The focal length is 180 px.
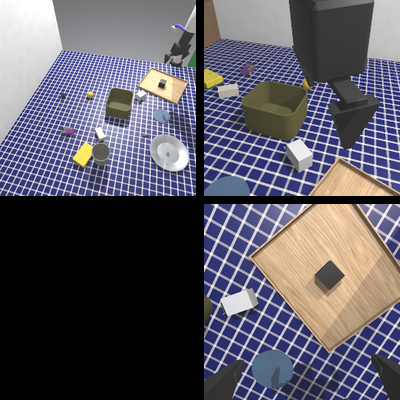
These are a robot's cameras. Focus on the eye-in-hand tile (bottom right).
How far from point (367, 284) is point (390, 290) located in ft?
0.179

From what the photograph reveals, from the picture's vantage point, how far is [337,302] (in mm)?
403

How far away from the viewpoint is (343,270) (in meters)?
0.390

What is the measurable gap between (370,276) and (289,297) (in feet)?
0.605

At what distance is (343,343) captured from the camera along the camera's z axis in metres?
0.423

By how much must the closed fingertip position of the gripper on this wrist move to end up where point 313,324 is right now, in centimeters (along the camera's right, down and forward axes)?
(2.2, 0.5, 27.0)

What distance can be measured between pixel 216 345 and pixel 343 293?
12.49 inches

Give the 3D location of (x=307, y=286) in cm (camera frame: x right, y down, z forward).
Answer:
(1.2, -3.4, 39.8)

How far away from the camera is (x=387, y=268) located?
388 mm

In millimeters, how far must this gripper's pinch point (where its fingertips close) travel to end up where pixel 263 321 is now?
289

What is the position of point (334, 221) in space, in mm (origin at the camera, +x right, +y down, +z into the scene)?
(67, -167, 373)

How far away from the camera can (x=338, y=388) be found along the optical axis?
0.443 m

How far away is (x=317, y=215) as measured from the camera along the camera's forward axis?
37.2cm

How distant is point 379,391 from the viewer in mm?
443

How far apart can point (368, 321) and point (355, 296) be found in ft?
0.205

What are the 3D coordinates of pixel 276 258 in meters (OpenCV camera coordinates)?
(-0.055, -0.093, 0.389)

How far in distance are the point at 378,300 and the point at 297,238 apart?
222mm

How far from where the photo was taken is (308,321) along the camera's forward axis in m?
0.412

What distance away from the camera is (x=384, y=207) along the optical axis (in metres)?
0.370

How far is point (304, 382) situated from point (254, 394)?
12.9cm
